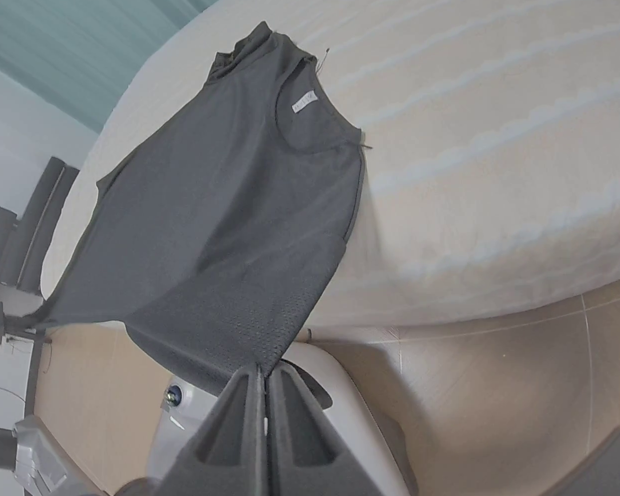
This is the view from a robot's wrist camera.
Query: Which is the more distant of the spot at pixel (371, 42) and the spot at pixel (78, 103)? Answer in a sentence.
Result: Of the two, the spot at pixel (371, 42) and the spot at pixel (78, 103), the farther is the spot at pixel (78, 103).
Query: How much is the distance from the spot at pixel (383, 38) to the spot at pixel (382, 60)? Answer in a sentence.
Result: A straight line from the spot at pixel (383, 38) to the spot at pixel (382, 60) would be 1.9 in long.
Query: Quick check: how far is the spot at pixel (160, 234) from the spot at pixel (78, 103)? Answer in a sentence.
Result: The spot at pixel (160, 234) and the spot at pixel (78, 103) are 99.9 in apart.
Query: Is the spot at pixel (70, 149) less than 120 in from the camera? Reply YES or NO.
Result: YES
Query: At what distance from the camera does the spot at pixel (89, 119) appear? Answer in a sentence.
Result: Seen from the camera, the spot at pixel (89, 119) lies at a depth of 67.0 in.
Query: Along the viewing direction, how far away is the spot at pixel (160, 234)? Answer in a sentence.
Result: The camera is separated from the spot at pixel (160, 234) by 11.9 in.
